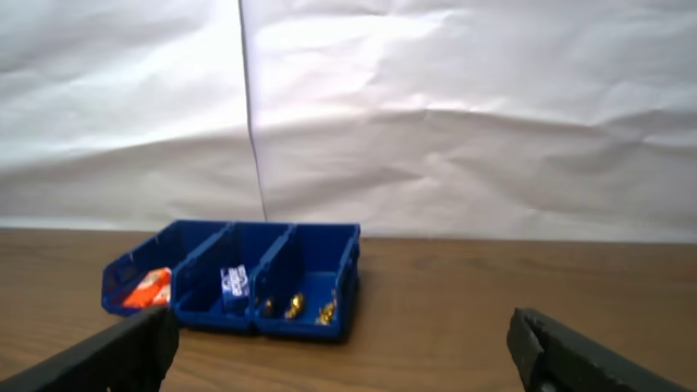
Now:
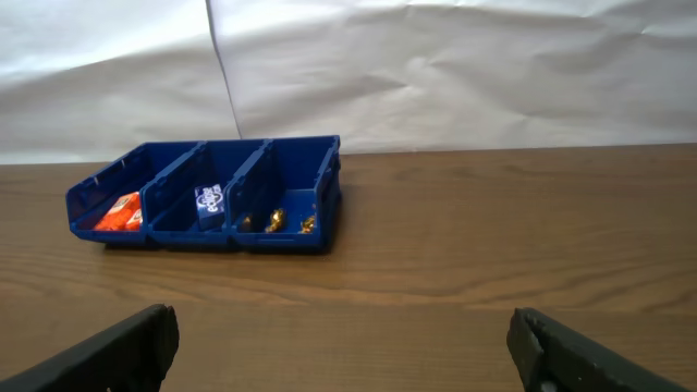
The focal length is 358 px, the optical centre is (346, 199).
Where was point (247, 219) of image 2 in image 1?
[268, 303]
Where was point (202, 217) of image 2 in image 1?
[226, 299]
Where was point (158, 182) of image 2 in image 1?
[189, 263]
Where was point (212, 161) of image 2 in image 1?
[239, 242]
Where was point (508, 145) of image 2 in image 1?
[521, 236]
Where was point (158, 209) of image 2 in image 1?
[185, 289]
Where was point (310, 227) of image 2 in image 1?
[329, 315]
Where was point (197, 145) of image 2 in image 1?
[226, 226]
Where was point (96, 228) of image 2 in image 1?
[125, 303]
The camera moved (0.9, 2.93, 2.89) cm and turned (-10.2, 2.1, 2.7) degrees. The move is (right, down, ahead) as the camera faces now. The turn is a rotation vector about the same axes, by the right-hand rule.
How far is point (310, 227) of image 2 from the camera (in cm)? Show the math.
Same point in image 1: (329, 315)
Lens distortion: small
With the camera's turn undone = (329, 315) rotated by (10.2, -2.1, -2.7) degrees = (321, 249)
Disparity in y = 249 - 227 = 22 px
Pixels from centre = 249 - 199 = 50 px
Depth = (focal length × move down - pixels from centre × move ahead) / disparity = (358 × 2.93 - 50 × 2.89) / 22 = (1048.94 - 144.5) / 22 = 904.44 / 22 = 41.1 cm
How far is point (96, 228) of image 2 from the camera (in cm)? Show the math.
Same point in image 1: (125, 303)
Lens distortion: small
With the camera's turn undone = (125, 303) rotated by (10.2, -2.1, -2.7) degrees = (119, 249)
Disparity in x = 119 - 96 = 23 px
Pixels from centre = 119 - 346 = -227 px
Depth = (focal length × move right - pixels from centre × move ahead) / disparity = (358 × 0.9 - (-227) × 2.89) / 23 = (322.2 - (-656.03)) / 23 = 978.23 / 23 = 42.5 cm
